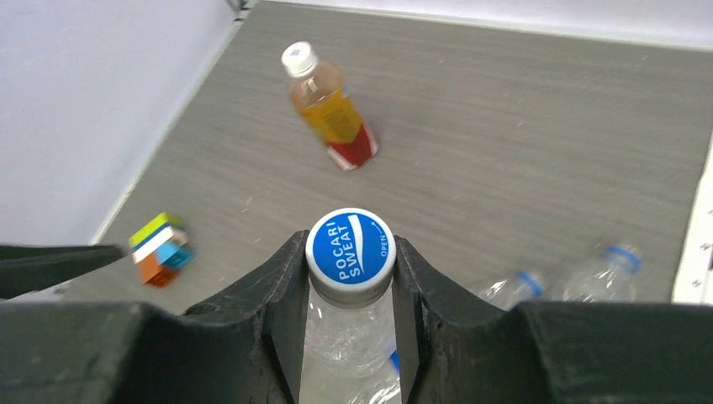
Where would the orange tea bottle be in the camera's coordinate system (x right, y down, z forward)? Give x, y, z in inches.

(-1.5, -4.2, 14.9)

